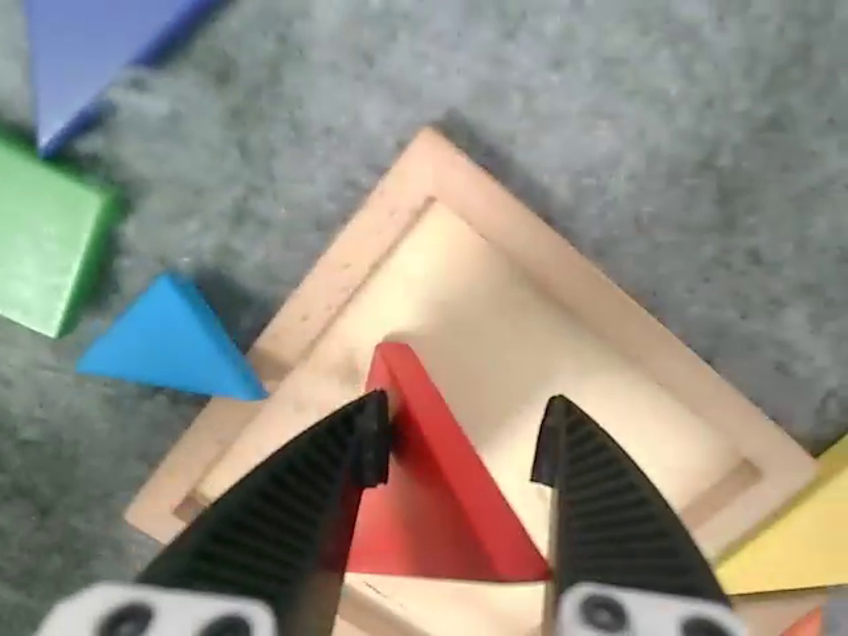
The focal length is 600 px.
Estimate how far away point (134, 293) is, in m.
0.135
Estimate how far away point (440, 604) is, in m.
0.167
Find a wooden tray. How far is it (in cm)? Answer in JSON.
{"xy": [443, 265], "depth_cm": 13.1}
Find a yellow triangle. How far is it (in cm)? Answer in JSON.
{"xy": [799, 553], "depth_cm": 15.1}
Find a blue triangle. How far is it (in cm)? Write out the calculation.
Position in the image: (168, 341)
Edges: (170, 387), (189, 281)
Span in pixels = √((189 - 170)² + (387 - 281)²) = 108 px
True span ≈ 2.3 cm
Distance = focal length × true span / span in pixels = 600 × 2.3 / 108 = 12.8 cm
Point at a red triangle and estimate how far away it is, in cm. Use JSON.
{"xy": [452, 526], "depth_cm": 9.5}
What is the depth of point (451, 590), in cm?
16.5
